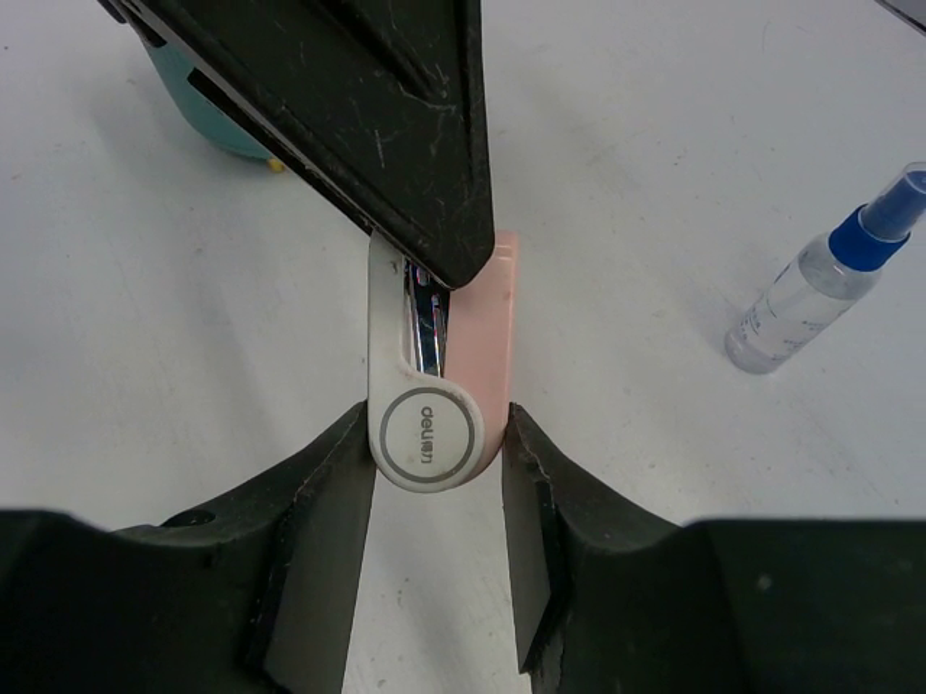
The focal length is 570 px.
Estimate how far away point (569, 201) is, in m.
0.358
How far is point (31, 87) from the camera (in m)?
0.398
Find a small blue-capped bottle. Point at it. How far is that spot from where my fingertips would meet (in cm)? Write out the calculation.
Where the fingertips would meet: at (439, 419), depth ~ 14.9 cm
Small blue-capped bottle: at (837, 268), depth ~ 23.1 cm
Forward = object depth - fingertip depth = 23.1 - 14.9 = 8.2 cm
Right of the fingertips ~ 16.0 cm
Down from the fingertips ~ -5.3 cm
Straight-line distance = sqrt(forward**2 + right**2 + down**2) = sqrt(8.2**2 + 16.0**2 + (-5.3)**2) = 18.7 cm
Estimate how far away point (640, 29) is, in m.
0.441
